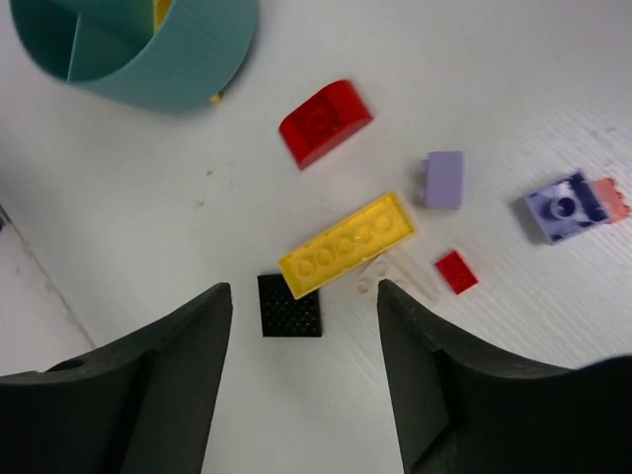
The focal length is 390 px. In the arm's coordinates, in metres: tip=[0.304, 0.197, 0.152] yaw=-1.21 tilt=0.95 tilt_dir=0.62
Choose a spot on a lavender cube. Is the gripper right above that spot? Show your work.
Lavender cube: at (567, 207)
Going straight down, the gripper lands at: (374, 272)
Error right in the picture ≈ 0.111 m
Error up in the picture ≈ 0.036 m
Picture right, in the arm's axes = (cos(yaw), sin(yaw)) = (cos(-1.21), sin(-1.21)) = (0.353, -0.936)
Picture up, in the arm's axes = (-sin(yaw), cos(yaw)) = (0.936, 0.353)
Move = error right × picture right + error up × picture up = 0.111 × (0.353, -0.936) + 0.036 × (0.936, 0.353) = (0.073, -0.091) m
Goal = tip + move = (0.304, 0.197) + (0.073, -0.091) = (0.377, 0.106) m
Length of the move = √(0.073² + (-0.091)²) = 0.117 m
Lined up (within 0.02 m)? 0.117 ≥ 0.02, so no
